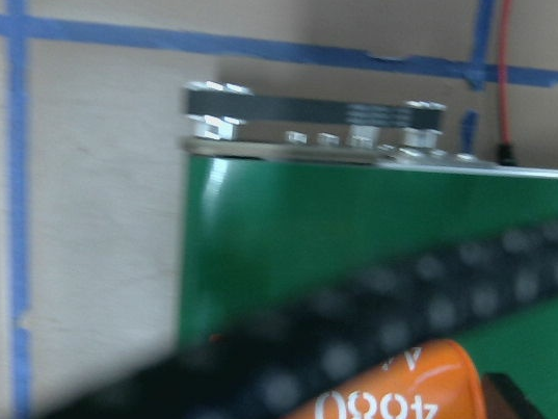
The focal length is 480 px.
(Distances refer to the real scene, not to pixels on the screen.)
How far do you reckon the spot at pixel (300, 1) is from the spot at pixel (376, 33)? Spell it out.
four centimetres
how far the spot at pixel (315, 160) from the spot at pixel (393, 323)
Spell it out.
eight centimetres
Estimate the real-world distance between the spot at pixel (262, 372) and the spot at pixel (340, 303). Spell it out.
four centimetres
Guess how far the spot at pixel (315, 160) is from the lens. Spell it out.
nineteen centimetres
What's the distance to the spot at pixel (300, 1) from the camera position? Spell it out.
twenty-five centimetres
